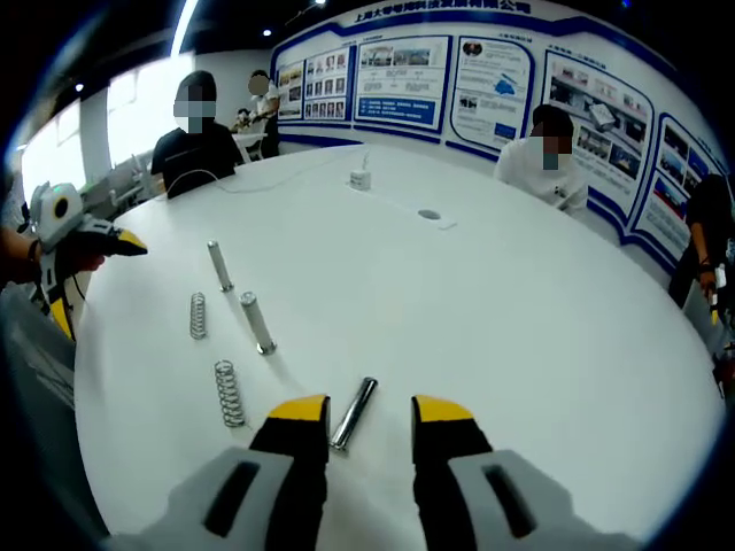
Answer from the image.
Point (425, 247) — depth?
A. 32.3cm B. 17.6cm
A
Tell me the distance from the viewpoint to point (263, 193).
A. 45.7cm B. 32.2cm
A
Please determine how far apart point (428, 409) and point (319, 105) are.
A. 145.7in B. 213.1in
A
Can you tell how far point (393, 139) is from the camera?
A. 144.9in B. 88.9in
B
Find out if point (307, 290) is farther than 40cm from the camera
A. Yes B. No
B
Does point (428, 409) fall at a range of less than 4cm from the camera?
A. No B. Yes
A
